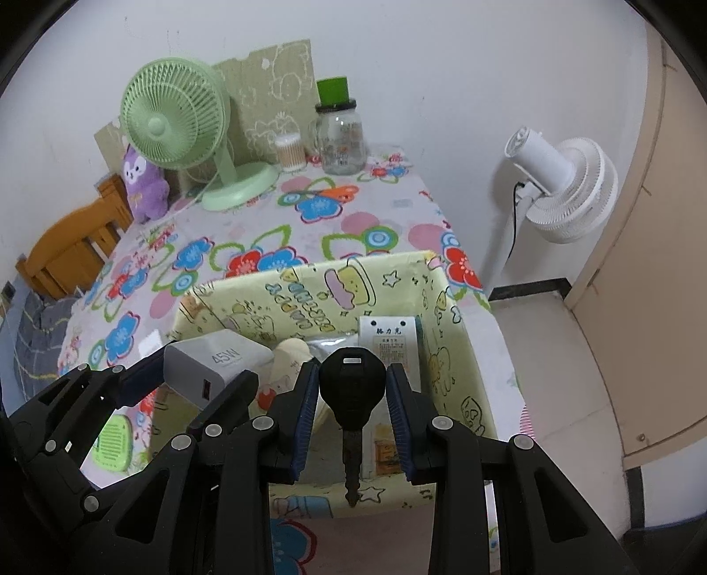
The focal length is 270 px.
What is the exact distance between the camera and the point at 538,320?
1028 millimetres

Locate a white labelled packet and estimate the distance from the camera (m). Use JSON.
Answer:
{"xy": [389, 343], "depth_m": 0.199}

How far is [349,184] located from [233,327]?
33.7 centimetres

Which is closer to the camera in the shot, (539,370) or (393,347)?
(393,347)

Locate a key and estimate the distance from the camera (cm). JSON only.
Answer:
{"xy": [351, 385], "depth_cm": 11.6}

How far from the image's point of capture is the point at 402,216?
1.228ft

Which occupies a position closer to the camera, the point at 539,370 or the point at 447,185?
the point at 447,185

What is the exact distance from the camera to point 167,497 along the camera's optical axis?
0.139 feet

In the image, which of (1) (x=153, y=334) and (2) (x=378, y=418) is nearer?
(2) (x=378, y=418)

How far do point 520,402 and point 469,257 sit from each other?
754 millimetres

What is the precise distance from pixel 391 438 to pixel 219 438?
0.128m

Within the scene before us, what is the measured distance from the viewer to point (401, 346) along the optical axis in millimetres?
199

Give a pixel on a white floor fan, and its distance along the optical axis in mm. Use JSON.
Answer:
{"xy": [561, 190], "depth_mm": 431}

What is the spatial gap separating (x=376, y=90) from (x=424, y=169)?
0.238 metres

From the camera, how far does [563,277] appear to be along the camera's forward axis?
1029 millimetres

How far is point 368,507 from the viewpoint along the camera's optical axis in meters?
0.095

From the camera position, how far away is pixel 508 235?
0.618 metres

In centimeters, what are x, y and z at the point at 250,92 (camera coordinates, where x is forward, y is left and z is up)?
(42.0, 21.4, 44.8)

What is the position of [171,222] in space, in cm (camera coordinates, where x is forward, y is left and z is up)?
(47.6, 38.9, 17.3)

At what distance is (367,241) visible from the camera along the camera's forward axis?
0.346 meters
